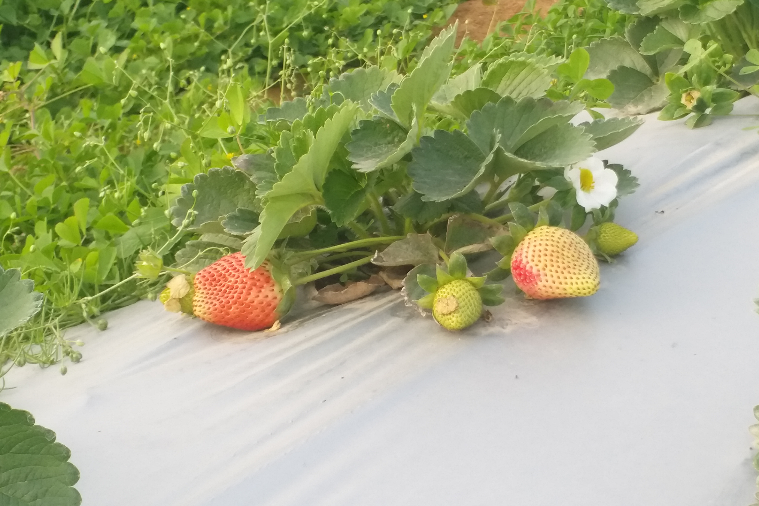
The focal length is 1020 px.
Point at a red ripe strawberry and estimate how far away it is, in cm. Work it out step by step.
Location: (237, 295)
Endpoints: (193, 285), (279, 303)
Span in pixels = √((279 - 193)² + (303 - 285)²) = 88 px
Physical span ≈ 3.7 cm
Distance = focal length × physical span / span in pixels = 1020 × 3.7 / 88 = 42.9 cm
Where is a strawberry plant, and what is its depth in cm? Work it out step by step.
Location: (398, 192)
Endpoints: (138, 263), (639, 125)
Span in pixels = √((639 - 138)² + (263 - 125)²) = 520 px
Physical span ≈ 22.3 cm
Distance = focal length × physical span / span in pixels = 1020 × 22.3 / 520 = 43.7 cm
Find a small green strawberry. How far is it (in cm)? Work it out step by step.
Location: (457, 295)
Endpoints: (418, 285), (501, 303)
Span in pixels = √((501 - 418)² + (303 - 285)²) = 85 px
Physical span ≈ 3.5 cm
Distance = focal length × physical span / span in pixels = 1020 × 3.5 / 85 = 42.0 cm
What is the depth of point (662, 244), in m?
0.467
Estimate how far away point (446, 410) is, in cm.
38.7
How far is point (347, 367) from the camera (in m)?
0.413
